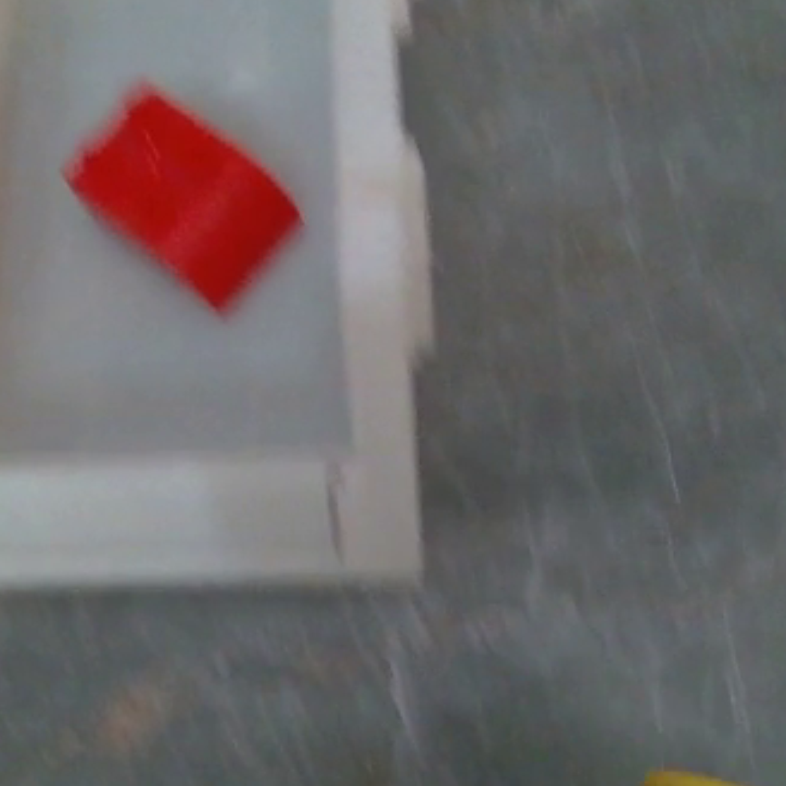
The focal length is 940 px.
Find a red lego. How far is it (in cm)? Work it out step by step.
Pixel: (183, 197)
Edge pixels: (103, 133), (266, 260)
Span in pixels = √((266 − 103)² + (260 − 133)²) = 207 px
Real span ≈ 4.9 cm
Distance from the camera = focal length × real span / span in pixels = 940 × 4.9 / 207 = 22.3 cm
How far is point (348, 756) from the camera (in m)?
0.20
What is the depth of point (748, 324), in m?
0.21
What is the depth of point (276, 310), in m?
0.23
